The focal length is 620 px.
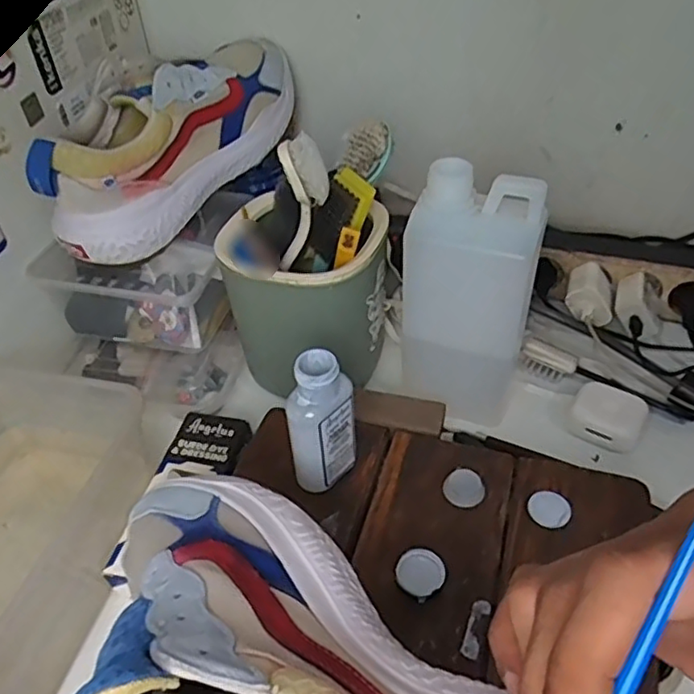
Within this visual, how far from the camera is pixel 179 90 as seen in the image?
51.5cm

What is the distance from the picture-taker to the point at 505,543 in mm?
405

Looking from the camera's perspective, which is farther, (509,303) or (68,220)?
(68,220)

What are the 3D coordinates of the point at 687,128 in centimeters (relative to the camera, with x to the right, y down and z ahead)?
(36.4, -23.4, 67.4)

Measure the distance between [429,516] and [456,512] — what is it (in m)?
0.02

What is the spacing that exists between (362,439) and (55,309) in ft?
1.01

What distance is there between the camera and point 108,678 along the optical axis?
18.2 centimetres

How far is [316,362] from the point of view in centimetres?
39.0

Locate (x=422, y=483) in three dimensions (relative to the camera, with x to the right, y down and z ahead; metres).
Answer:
(0.053, 0.096, 0.437)

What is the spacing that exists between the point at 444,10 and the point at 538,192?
292mm

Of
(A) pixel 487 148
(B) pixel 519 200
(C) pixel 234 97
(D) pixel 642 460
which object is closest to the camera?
(B) pixel 519 200

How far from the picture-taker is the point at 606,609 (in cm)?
15.3

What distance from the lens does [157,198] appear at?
0.51m

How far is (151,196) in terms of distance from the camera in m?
0.50

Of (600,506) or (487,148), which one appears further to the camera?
(487,148)

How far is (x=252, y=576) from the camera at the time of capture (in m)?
0.26

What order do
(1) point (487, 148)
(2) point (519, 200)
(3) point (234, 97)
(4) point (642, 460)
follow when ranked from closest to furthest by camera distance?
(2) point (519, 200)
(4) point (642, 460)
(3) point (234, 97)
(1) point (487, 148)

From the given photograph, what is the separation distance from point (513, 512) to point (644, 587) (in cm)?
27.4

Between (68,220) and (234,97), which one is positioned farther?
(234,97)

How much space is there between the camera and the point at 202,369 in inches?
22.58

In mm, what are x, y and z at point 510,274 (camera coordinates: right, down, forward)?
(107, -48, 412)

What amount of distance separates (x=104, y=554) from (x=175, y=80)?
370mm

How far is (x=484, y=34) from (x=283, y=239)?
0.29 metres
